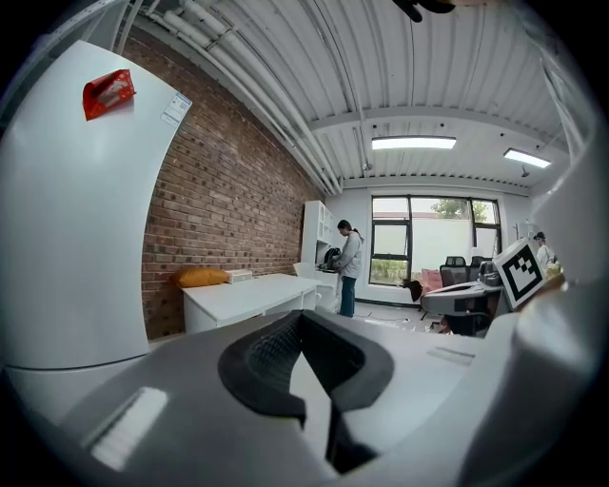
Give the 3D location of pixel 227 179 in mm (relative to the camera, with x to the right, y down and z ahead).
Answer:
(-638, -557, 1130)

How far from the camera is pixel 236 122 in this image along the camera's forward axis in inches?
43.27

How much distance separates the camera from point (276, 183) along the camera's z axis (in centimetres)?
175.6

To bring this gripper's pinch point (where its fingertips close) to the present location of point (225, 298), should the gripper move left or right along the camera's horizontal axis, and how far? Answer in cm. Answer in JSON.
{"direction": "left", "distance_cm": 42.4}

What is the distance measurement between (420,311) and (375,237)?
192.9 centimetres

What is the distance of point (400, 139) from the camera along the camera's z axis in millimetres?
1378

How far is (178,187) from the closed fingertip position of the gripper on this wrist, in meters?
1.147

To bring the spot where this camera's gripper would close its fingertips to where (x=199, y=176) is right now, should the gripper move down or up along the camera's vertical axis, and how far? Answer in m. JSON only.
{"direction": "up", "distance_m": 0.550}

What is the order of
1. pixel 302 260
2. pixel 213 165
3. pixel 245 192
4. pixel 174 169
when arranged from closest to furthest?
pixel 174 169 → pixel 213 165 → pixel 245 192 → pixel 302 260

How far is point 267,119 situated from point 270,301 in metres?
1.957

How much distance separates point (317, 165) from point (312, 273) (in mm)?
1778

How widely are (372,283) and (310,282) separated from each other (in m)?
2.362

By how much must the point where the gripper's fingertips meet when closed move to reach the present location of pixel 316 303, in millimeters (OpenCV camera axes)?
(176, 657, 1457)

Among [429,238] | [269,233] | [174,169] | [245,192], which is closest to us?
[174,169]

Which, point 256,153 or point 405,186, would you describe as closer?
point 256,153

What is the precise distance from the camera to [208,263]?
3.353ft

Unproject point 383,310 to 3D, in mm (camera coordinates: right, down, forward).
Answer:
(1629, 1336, 2414)

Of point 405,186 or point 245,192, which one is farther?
point 405,186

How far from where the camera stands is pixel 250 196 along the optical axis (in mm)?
1393

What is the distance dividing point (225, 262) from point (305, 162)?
1943 millimetres

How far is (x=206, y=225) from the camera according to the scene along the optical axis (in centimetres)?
99.0

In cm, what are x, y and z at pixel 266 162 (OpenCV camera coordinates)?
(-40.0, -96.2, 156.9)

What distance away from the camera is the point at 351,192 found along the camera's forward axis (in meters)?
3.362

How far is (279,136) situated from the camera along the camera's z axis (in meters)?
1.698

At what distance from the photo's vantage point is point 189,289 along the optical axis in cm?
73.4

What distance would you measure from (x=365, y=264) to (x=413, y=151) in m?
2.492

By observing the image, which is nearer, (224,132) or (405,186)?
(224,132)
